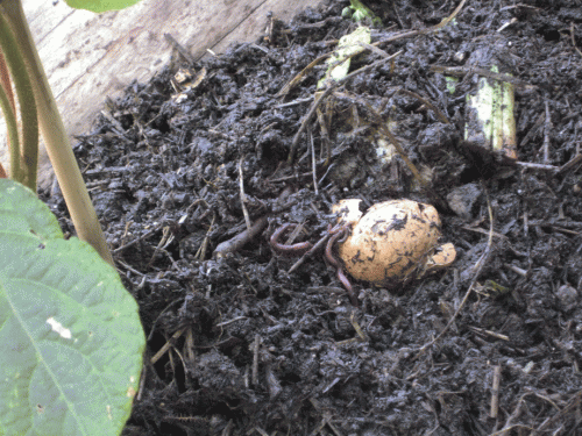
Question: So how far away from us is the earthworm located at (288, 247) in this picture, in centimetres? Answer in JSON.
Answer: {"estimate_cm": 33.3}

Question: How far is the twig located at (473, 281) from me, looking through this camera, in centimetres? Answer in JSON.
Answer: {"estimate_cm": 30.9}

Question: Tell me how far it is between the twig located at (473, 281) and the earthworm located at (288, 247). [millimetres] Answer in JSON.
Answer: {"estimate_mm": 101}

